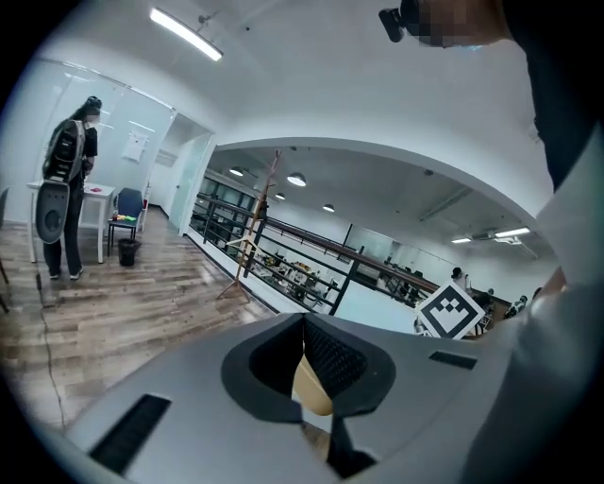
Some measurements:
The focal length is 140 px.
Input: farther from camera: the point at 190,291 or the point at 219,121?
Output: The point at 219,121.
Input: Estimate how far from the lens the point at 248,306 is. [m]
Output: 1.47 m.
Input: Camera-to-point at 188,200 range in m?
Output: 2.46 m.
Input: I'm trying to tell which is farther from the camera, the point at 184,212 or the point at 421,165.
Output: The point at 184,212.
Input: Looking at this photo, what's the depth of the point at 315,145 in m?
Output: 1.65 m.
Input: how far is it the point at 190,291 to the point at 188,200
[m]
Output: 2.20 m.
